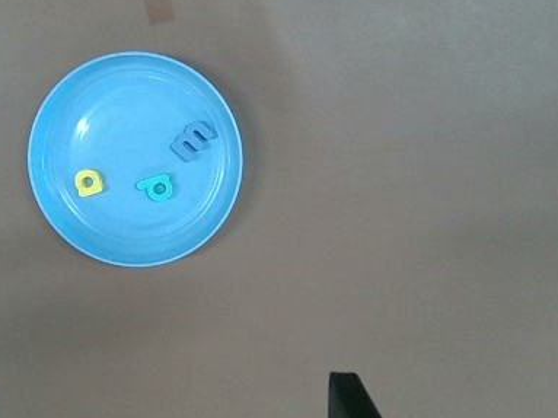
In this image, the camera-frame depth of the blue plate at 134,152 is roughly 54 cm.
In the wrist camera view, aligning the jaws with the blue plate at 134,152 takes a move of 5 cm to the left and 5 cm up.
